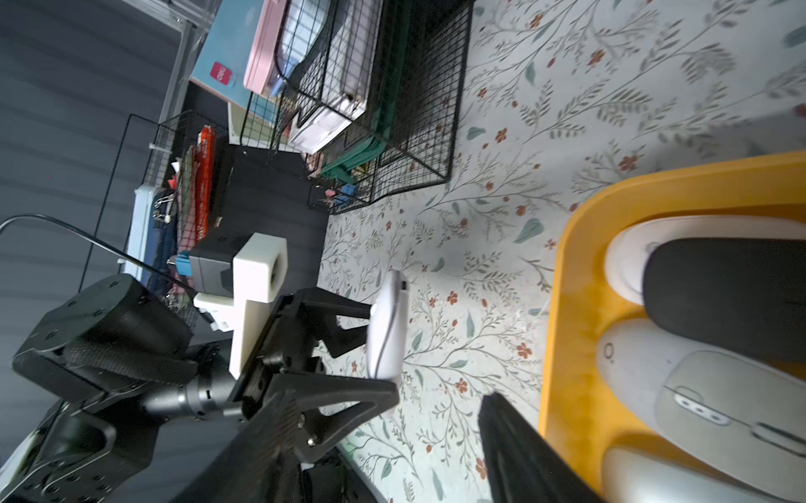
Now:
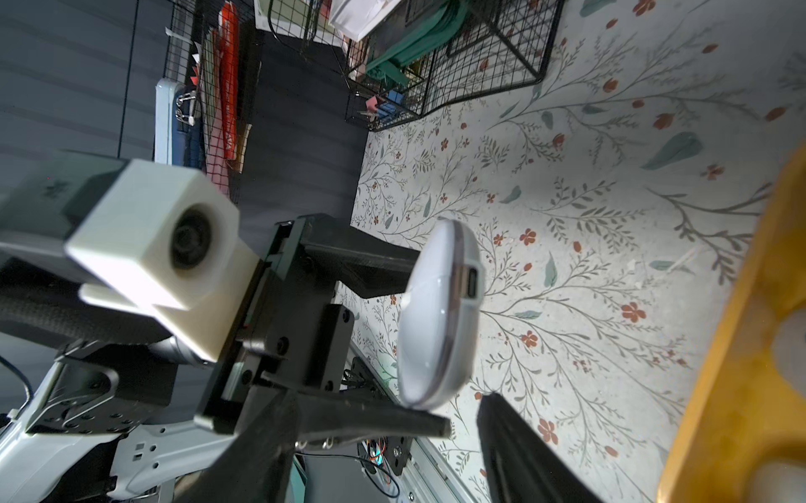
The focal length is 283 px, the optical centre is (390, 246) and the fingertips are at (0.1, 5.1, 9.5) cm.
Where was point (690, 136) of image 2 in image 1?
[536, 221]
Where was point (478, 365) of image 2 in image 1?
[426, 417]
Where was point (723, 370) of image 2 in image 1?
[554, 364]
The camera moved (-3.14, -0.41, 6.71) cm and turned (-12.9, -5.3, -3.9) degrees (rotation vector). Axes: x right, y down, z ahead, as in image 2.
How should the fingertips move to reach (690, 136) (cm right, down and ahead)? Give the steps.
Match in image 1: (536, 221)
Lens distortion: small
Corrected for the turn = (536, 221) rotated by (12.9, 5.3, 3.9) degrees = (582, 163)
Shift in x = 582 - 690 = -108 px
Pixels from centre = 582 - 390 = 192 px
Depth = (focal length × move right - pixels from centre × move ahead) / shift = (283 × (-3.14) - 192 × 6.71) / (-108) = (-888.62 - 1288.32) / (-108) = -2176.94 / (-108) = 20.2 cm
Right of the camera ≈ 21.5 cm
Down from the camera ≈ -7.3 cm
From the fingertips = (right, down, depth) - fingertips = (21.5, -7.3, 20.2) - (0.1, 5.1, 9.5) = (21.4, -12.4, 10.7) cm
Between the fingers? no
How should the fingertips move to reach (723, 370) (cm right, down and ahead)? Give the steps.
Match in image 1: (554, 364)
Lens distortion: small
Corrected for the turn = (554, 364) rotated by (12.9, 5.3, 3.9) degrees = (571, 310)
Shift in x = 571 - 723 = -152 px
Pixels from centre = 571 - 390 = 181 px
Depth = (focal length × move right - pixels from centre × move ahead) / shift = (283 × (-3.14) - 181 × 6.71) / (-152) = (-888.62 - 1214.51) / (-152) = -2103.13 / (-152) = 13.8 cm
Right of the camera ≈ 16.3 cm
Down from the camera ≈ 5.7 cm
From the fingertips = (right, down, depth) - fingertips = (16.3, 5.7, 13.8) - (0.1, 5.1, 9.5) = (16.2, 0.6, 4.3) cm
Between the fingers? no
